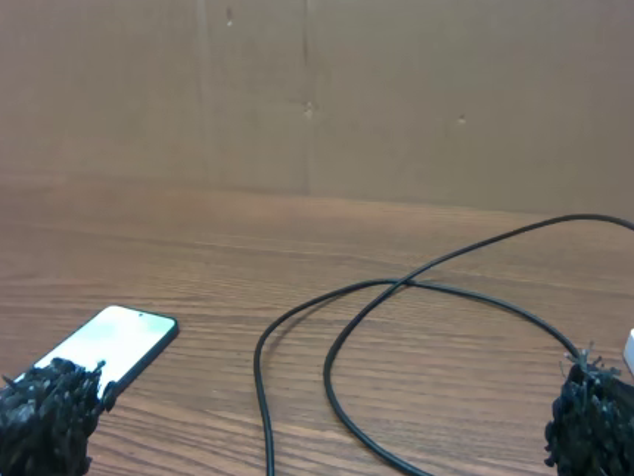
Prompt: Check the distance from my fingertips to the phone seen at <124, 338>. Report lengths in centimeters.
Response: 34.1

